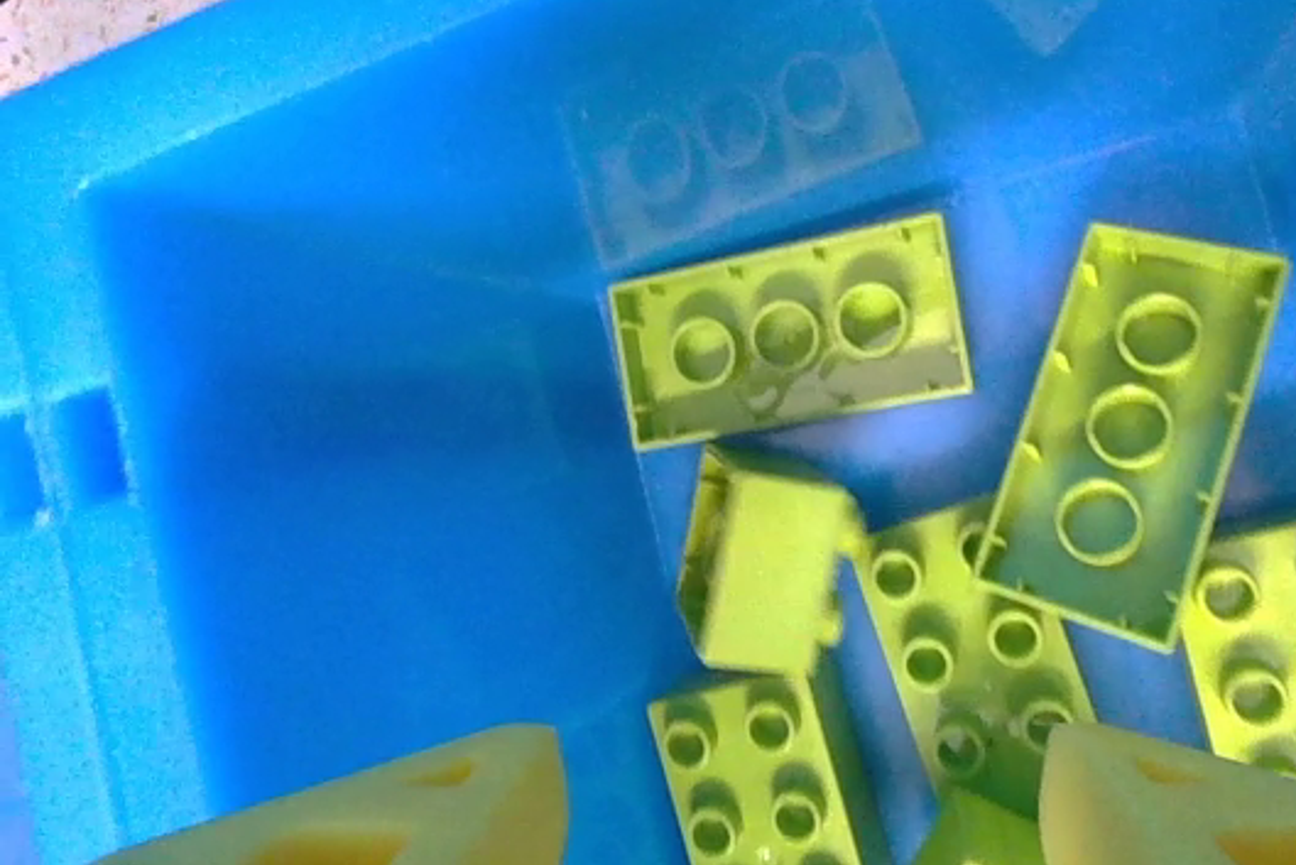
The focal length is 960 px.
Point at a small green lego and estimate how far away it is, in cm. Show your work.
Location: (1123, 452)
Edges: (1070, 619), (1189, 240)
Size in pixels = √((1189 − 1070)² + (619 − 240)²) = 397 px
Real size ≈ 6.2 cm
Depth = focal length × real size ÷ size in pixels = 960 × 6.2 ÷ 397 = 15.0 cm
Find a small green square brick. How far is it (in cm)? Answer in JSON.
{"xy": [770, 532], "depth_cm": 15.5}
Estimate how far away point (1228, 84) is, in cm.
14.9
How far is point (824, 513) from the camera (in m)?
0.155
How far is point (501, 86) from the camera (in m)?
0.093
